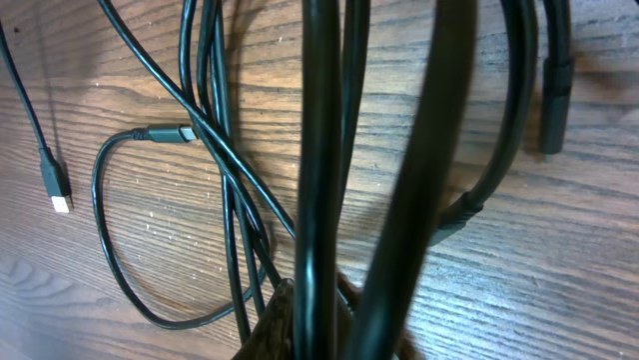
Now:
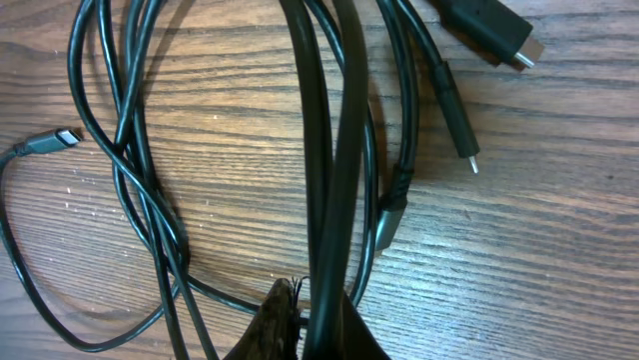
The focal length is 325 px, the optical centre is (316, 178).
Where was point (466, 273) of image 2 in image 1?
[530, 338]
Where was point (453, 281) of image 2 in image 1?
[516, 344]
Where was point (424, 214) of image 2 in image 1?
[490, 275]
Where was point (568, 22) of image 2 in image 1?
out of view
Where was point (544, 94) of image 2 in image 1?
[623, 176]
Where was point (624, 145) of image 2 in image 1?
out of view
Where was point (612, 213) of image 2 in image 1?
out of view
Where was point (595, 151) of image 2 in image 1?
out of view
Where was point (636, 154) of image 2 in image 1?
out of view
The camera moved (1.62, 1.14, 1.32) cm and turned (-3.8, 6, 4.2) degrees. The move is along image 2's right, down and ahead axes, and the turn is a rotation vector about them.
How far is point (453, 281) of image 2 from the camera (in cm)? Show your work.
Match in image 1: (516, 344)
Lens distortion: small
Corrected for the turn = (516, 344) rotated by (3.8, -6, -4.2) degrees = (477, 297)
Shift in x = 477 - 453 = 24 px
Pixels from centre = 477 - 316 = 161 px
Depth = (focal length * move right - pixels from centre * move ahead) / shift = (325 * 1.62 - 161 * 1.32) / 24 = (526.5 - 212.52) / 24 = 313.98 / 24 = 13.1 cm
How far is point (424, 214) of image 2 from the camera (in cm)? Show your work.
Match in image 1: (490, 275)
Lens distortion: small
Corrected for the turn = (490, 275) rotated by (3.8, -6, -4.2) degrees = (451, 237)
Shift in x = 451 - 424 = 27 px
Pixels from centre = 451 - 316 = 135 px
Depth = (focal length * move right - pixels from centre * move ahead) / shift = (325 * 1.62 - 135 * 1.32) / 27 = (526.5 - 178.2) / 27 = 348.3 / 27 = 12.9 cm
